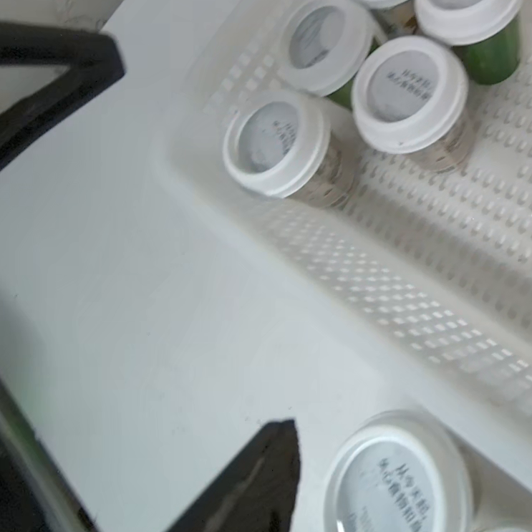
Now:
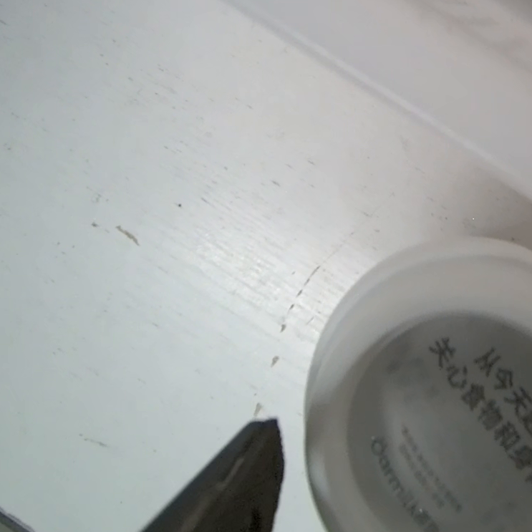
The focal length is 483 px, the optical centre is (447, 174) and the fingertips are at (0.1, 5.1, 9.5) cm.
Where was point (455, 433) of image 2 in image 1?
[385, 510]
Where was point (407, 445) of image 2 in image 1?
[363, 515]
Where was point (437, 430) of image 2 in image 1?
[378, 508]
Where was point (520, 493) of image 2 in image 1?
out of view
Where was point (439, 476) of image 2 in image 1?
out of view
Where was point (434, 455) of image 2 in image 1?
[375, 521]
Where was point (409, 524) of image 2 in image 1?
out of view
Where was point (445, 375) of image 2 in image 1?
[383, 476]
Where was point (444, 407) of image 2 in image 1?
[381, 494]
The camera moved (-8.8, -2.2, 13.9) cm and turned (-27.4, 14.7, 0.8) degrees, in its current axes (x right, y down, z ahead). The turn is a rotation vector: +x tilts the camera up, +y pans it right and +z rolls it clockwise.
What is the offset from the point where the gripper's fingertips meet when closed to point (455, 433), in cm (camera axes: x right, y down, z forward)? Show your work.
Match in image 1: (385, 510)
Lens distortion: small, but non-square pixels can throw off triangulation
Estimated depth ≈ 10.1 cm
Right of the camera ≈ 0.1 cm
Down from the camera ≈ 5.1 cm
From the fingertips = (right, down, depth) - fingertips = (0.1, 5.1, 10.1) - (0.1, 5.1, 9.5) = (0.0, 0.0, 0.6) cm
Is that point where the fingertips would close? maybe
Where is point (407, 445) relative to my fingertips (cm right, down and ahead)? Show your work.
Match in image 1: (363, 515)
Lens distortion: small, but non-square pixels can throw off triangulation
Estimated depth ≈ 10.2 cm
Right of the camera ≈ -0.9 cm
Down from the camera ≈ 5.3 cm
From the fingertips = (right, down, depth) - fingertips = (-0.9, 5.3, 10.2) - (0.1, 5.1, 9.5) = (-1.0, 0.2, 0.7) cm
Is that point where the fingertips would close? yes
